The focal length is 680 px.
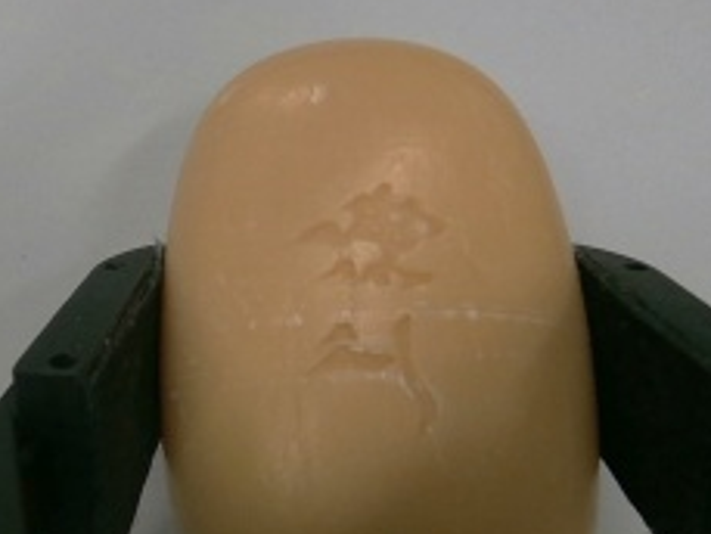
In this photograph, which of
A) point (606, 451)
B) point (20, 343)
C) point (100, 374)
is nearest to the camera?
point (100, 374)

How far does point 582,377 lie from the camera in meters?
0.09

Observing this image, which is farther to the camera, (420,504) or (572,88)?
(572,88)

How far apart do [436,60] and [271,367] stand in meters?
0.05

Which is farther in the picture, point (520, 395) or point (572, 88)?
point (572, 88)

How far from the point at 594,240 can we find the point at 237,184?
0.08 meters

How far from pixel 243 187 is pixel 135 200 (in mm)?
51

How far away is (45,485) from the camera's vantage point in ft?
0.22

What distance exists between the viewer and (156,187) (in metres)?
0.13

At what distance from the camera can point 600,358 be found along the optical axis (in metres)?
0.09

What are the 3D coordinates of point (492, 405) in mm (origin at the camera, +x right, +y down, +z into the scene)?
(15, 16, 78)

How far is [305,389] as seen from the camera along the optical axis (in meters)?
0.08

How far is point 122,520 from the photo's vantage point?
7.4cm

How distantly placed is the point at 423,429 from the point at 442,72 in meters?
0.05

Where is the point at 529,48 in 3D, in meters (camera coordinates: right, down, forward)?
(0.037, -0.047, 0.147)

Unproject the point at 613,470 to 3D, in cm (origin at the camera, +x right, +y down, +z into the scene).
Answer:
(3.2, 2.6, 8.8)

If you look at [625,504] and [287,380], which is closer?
[287,380]

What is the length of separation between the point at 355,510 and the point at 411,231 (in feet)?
0.11

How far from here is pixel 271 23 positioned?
144 mm

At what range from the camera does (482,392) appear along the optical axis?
0.08 meters

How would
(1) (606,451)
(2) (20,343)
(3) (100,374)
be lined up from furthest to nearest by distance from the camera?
1. (2) (20,343)
2. (1) (606,451)
3. (3) (100,374)

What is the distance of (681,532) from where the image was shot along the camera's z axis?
0.249ft

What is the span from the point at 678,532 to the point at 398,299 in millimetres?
39
